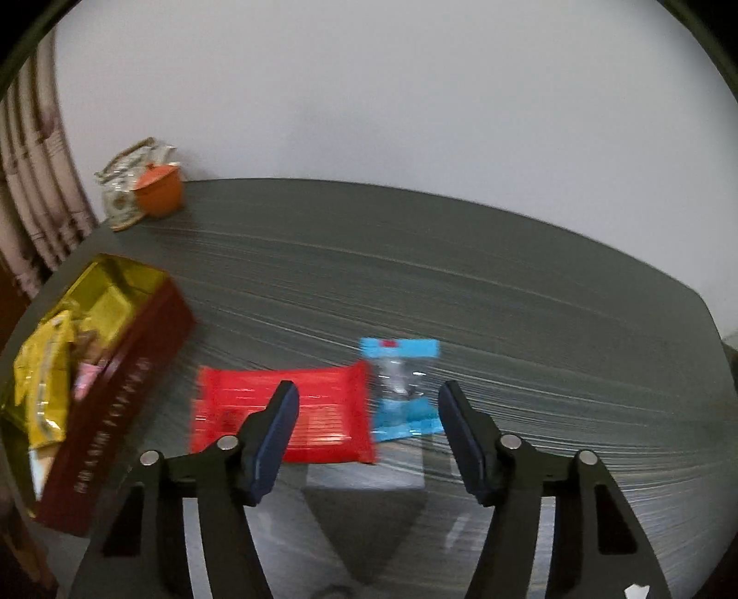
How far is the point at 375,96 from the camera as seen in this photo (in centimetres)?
27.1

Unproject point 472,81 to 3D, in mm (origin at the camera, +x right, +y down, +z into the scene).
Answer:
(119, -260, 223)

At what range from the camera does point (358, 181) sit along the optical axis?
1.196 ft

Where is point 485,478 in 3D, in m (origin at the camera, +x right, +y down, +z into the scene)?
(0.032, 0.045, 0.063)

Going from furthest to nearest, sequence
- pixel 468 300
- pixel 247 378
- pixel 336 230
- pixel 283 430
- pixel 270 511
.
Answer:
pixel 336 230 → pixel 468 300 → pixel 247 378 → pixel 270 511 → pixel 283 430

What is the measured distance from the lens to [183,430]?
145 mm

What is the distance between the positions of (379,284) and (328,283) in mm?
41

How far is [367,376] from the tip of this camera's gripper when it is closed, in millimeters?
38

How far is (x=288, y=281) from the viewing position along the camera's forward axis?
232 millimetres

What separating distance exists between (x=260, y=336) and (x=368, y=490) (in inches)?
5.03

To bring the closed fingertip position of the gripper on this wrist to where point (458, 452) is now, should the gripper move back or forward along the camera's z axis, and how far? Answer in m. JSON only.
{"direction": "back", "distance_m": 0.045}

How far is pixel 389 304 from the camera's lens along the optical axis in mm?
214

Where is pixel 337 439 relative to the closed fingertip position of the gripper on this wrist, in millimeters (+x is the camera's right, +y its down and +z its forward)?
(-16, 29, 8)

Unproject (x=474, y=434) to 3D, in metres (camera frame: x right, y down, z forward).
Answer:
(0.033, 0.037, 0.077)

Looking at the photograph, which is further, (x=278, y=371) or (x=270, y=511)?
(x=278, y=371)

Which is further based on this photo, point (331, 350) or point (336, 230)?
point (336, 230)

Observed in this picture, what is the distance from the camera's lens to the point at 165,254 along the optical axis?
0.890 feet

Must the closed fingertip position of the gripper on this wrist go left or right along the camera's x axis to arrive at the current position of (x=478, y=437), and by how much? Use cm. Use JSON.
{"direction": "right", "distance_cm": 3.3}

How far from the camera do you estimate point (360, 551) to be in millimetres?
106

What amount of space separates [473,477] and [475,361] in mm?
120

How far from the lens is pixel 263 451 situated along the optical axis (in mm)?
73

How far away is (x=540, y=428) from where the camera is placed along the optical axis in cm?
14.5

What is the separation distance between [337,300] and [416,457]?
127mm

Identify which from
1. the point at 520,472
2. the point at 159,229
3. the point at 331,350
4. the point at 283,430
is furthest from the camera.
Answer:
the point at 159,229

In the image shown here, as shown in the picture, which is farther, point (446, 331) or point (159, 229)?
point (159, 229)

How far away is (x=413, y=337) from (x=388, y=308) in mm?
30

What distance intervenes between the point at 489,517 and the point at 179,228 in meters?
0.43
